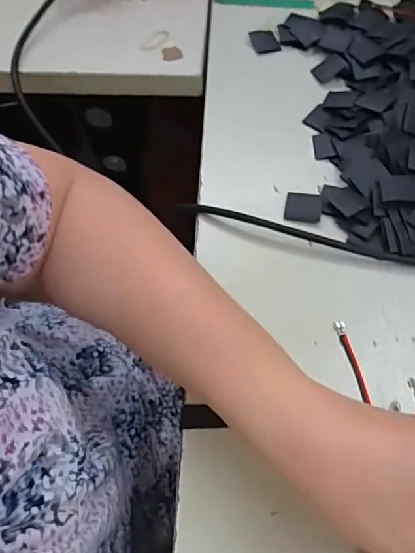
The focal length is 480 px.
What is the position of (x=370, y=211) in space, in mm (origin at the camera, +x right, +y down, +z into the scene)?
(136, -54, 372)

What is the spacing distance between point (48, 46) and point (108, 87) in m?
0.069

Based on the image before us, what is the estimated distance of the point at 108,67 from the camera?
0.492m

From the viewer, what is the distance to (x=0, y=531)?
220 mm

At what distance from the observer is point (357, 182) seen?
1.275 feet

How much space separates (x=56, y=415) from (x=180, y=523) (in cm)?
9.9

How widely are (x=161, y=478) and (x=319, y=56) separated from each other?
1.489 ft

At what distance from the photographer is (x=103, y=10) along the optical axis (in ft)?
1.759

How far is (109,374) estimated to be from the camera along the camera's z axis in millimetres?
459

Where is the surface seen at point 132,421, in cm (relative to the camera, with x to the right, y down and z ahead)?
(-6.2, 13.2, 45.3)

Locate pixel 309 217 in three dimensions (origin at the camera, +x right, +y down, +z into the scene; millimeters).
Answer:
(89, -49, 387)

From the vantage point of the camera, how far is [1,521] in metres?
0.221

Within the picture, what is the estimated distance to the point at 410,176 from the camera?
0.369 meters

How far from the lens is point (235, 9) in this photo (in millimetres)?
527

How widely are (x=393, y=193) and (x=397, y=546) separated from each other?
10.23 inches

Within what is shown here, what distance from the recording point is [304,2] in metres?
0.524
